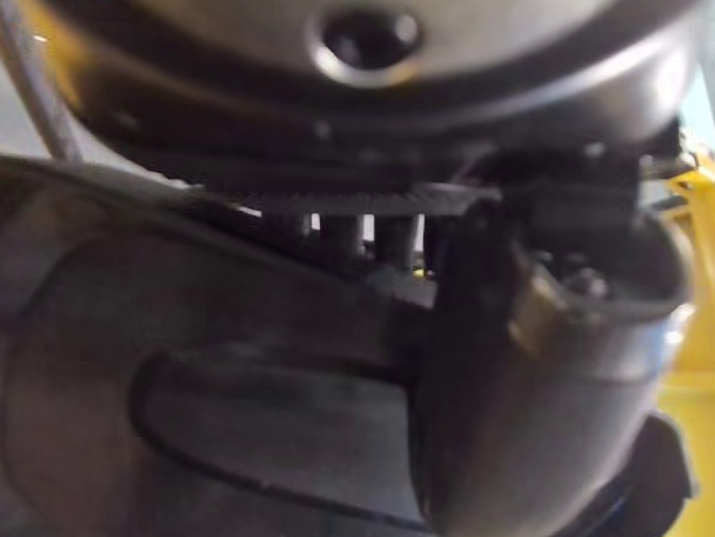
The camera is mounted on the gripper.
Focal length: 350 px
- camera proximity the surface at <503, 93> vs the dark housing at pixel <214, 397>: The surface at <503, 93>.
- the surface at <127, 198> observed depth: 7.8 cm.
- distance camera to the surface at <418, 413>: 7.0 cm.
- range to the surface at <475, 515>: 6.2 cm.
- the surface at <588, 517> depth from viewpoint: 8.2 cm.
